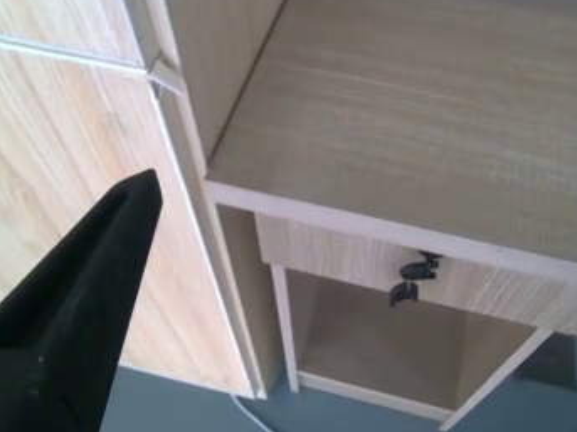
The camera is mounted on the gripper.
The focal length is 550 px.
Operator: is the spot at pixel column 466, row 426 more distant from the lens than the spot at pixel column 190, row 42
Robot: yes
Operator: Would you say the spot at pixel column 91, row 147 or the spot at pixel column 503, row 397 is farther from the camera?
Robot: the spot at pixel column 503, row 397
Operator: From this vantage point, how far off is the spot at pixel column 471, row 325 in inches?
Robot: about 34.8 in
Operator: Let me know the depth of the spot at pixel column 71, row 180. Use inches.
Robot: about 17.6 in
